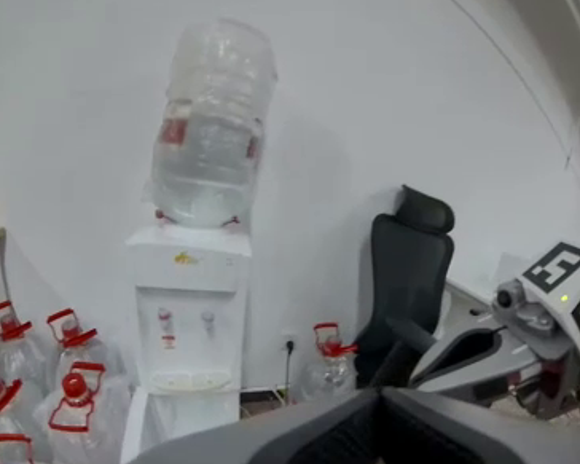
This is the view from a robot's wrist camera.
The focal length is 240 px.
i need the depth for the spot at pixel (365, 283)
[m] Approx. 1.054 m.
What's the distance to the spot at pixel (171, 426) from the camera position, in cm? Approx. 67.3 cm.
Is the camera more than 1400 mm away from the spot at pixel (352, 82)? No.
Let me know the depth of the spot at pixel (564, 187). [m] Approx. 1.354 m.
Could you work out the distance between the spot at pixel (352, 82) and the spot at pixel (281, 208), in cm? Approx. 54.8 cm.
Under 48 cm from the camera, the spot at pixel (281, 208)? No.
